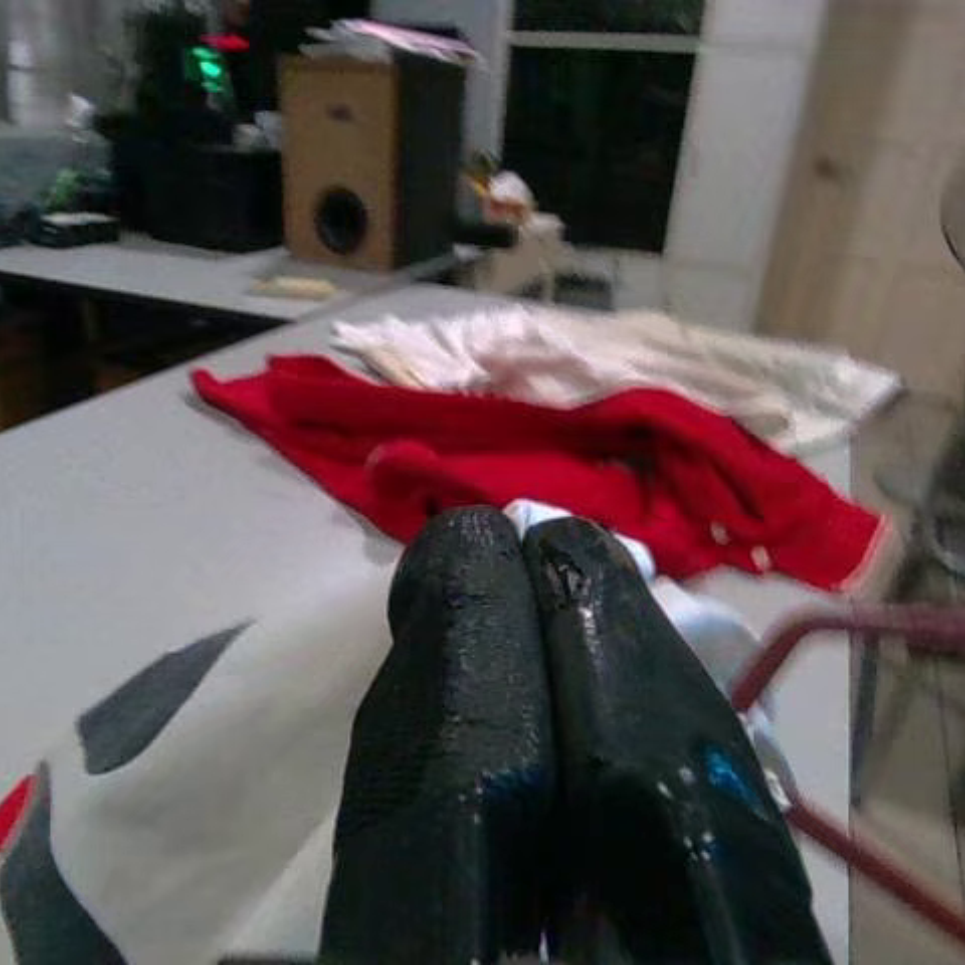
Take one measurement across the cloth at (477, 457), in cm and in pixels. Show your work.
Real size ~ 52.9 cm
Opposite edges: (243, 425), (866, 511)
Size in pixels = sqrt((866 - 243)**2 + (511 - 425)**2) = 629 px
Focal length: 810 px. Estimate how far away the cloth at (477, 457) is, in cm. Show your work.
Depth = focal length * real size / size in pixels = 810 * 52.9 / 629 = 68.1 cm
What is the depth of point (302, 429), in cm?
71.4
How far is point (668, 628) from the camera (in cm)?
7.4
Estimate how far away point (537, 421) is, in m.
0.65
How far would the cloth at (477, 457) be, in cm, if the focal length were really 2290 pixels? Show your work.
Depth = focal length * real size / size in pixels = 2290 * 52.9 / 629 = 192.6 cm
